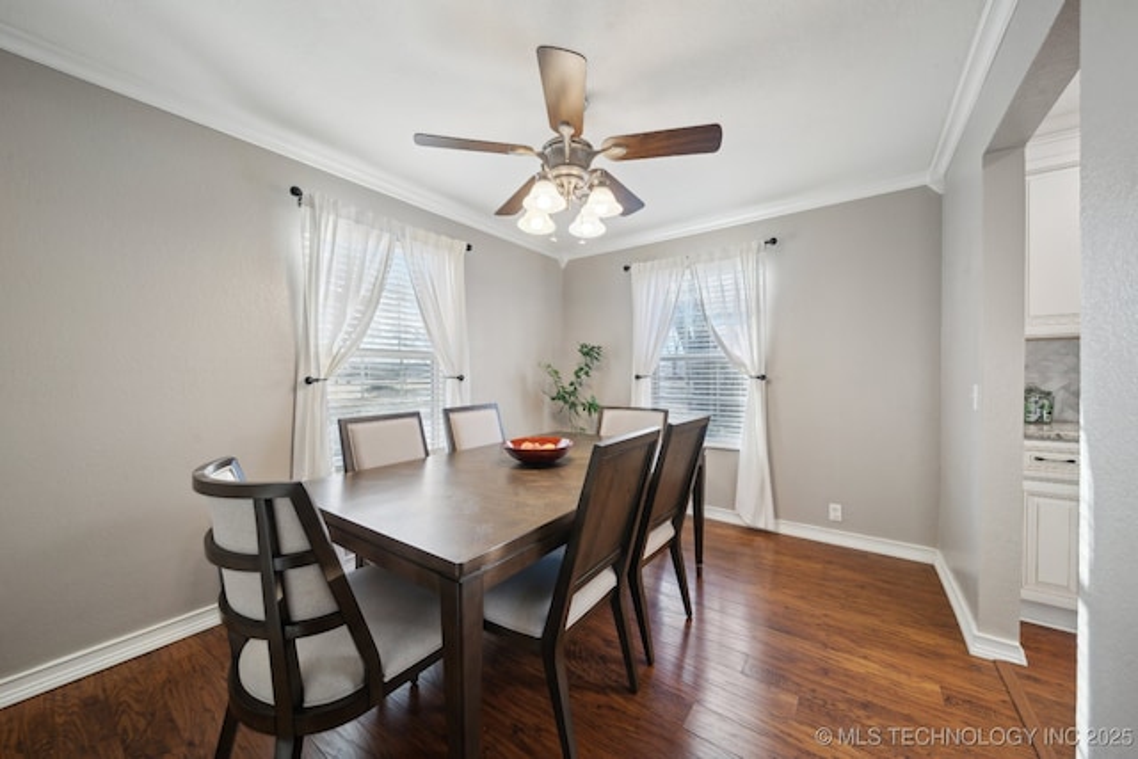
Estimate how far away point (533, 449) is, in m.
1.983
